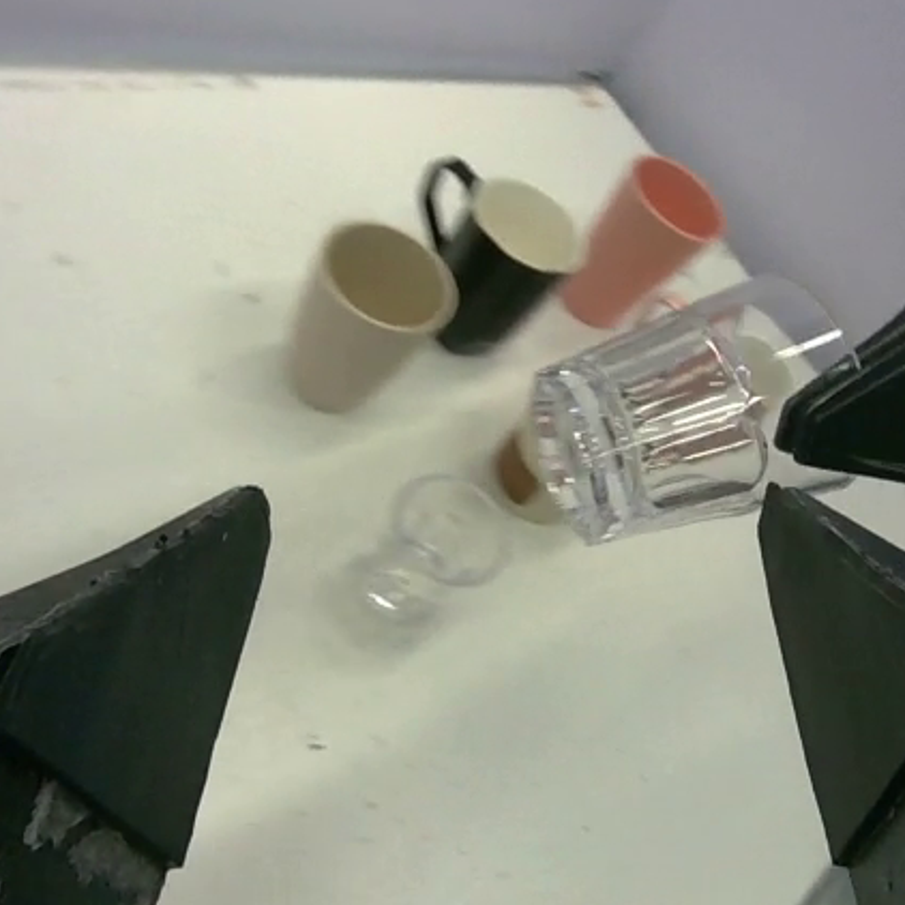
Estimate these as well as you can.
**Sideways, where's the greyish-beige cup at pixel (x=378, y=294) compared to the fingertips? Give it in cm. Count right as positive.**
-9.4

**How far forward must the end effector still travel before its fingertips come level with the black handled mug? Give it in cm.**
35.9

**Along the line the hand is pointing, how far ahead of the fingertips does the greyish-beige cup at pixel (x=378, y=294) lie? Give it in cm.**
30.6

